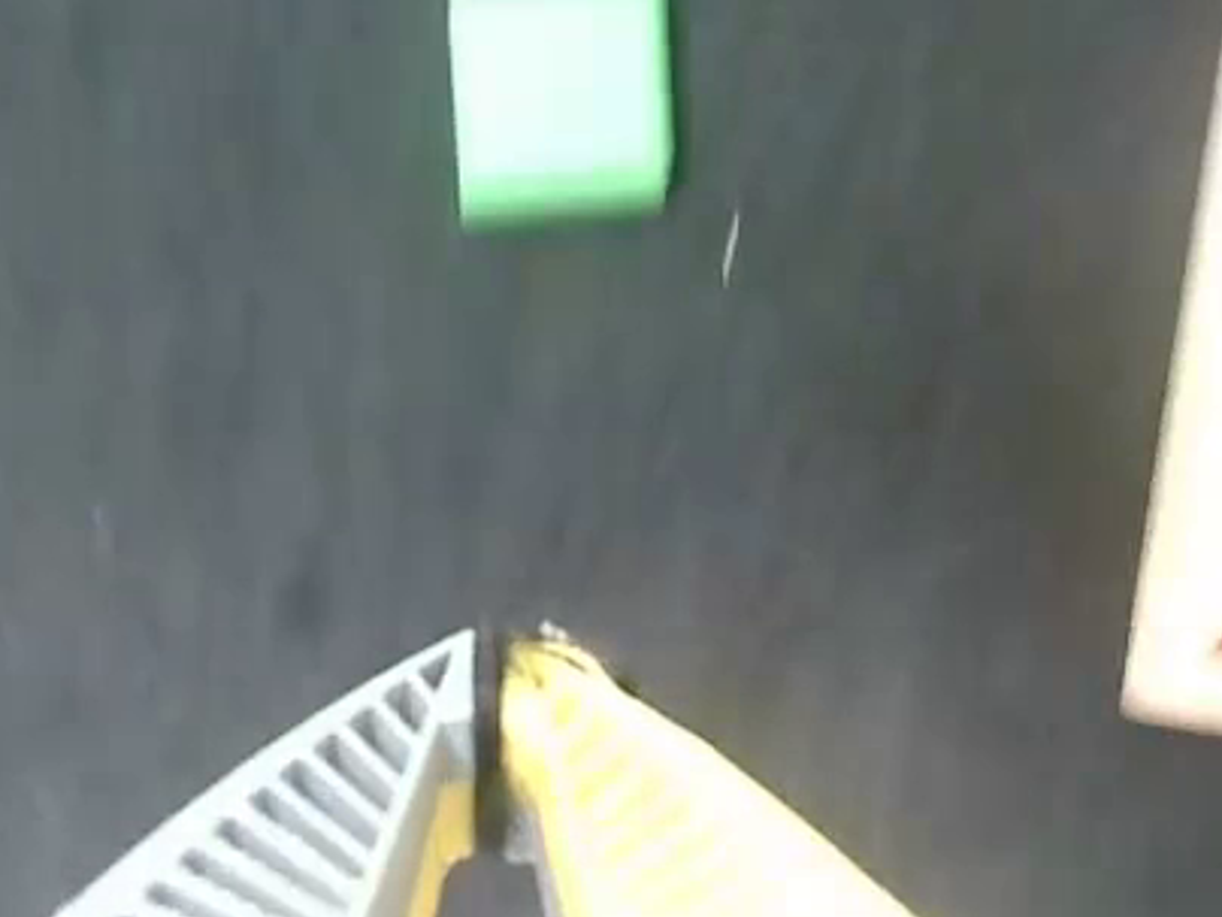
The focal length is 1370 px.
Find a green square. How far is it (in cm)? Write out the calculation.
Position in the image: (564, 95)
Endpoints: (456, 84), (667, 73)
Apparent size = √((667 - 456)² + (84 - 73)²) = 211 px
Real size ≈ 3.5 cm
Distance = focal length · real size / apparent size = 1370 · 3.5 / 211 = 22.7 cm
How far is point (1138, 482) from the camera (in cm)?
23.5
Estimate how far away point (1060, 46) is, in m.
0.235
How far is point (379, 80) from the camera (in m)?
0.245
